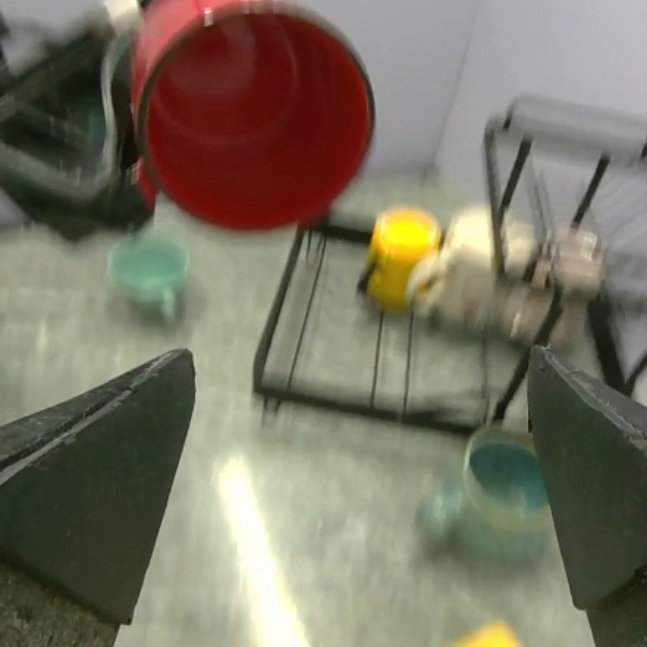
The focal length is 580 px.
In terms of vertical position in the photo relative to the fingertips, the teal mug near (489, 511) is further down.
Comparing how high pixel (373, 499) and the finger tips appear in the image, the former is lower.
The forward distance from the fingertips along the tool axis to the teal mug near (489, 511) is 9 centimetres.
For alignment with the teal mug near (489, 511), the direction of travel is right.
